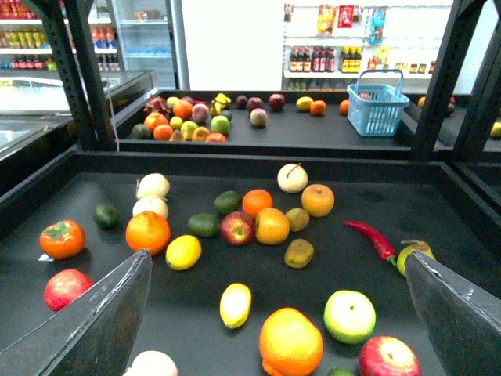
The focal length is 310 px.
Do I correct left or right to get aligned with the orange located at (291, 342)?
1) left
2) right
2) right
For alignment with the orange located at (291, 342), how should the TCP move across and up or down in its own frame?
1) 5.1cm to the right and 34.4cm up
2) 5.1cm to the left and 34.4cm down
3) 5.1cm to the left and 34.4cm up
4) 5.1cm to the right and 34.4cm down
4) 5.1cm to the right and 34.4cm down
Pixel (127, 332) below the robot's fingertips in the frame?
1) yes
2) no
1) yes
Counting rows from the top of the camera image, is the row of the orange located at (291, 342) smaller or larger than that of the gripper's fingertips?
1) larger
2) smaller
1) larger
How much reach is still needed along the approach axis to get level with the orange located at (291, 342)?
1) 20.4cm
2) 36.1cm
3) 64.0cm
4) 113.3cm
1) 20.4cm
